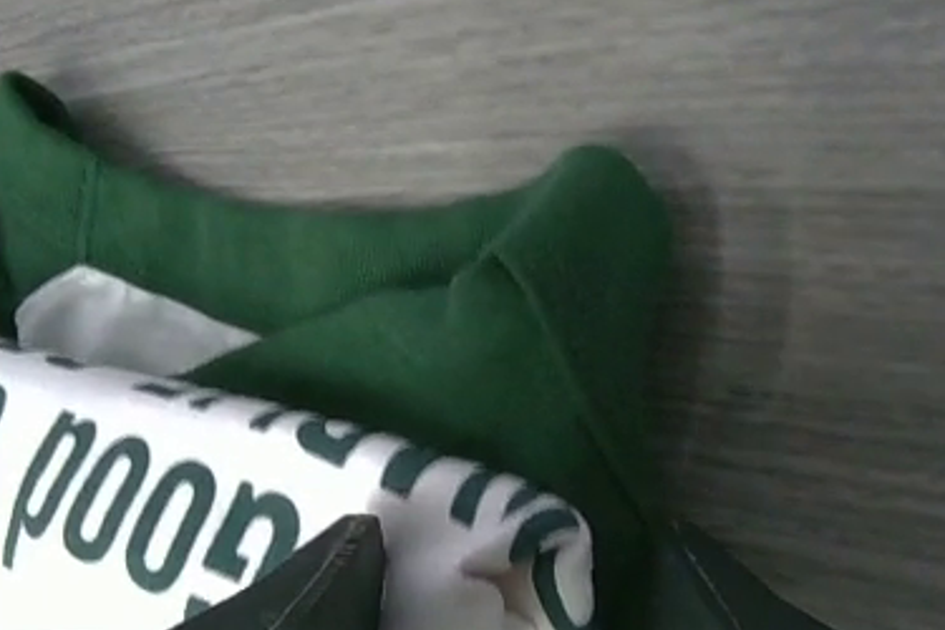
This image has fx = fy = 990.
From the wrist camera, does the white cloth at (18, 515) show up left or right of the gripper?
left

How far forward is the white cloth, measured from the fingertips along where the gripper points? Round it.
0.02 m

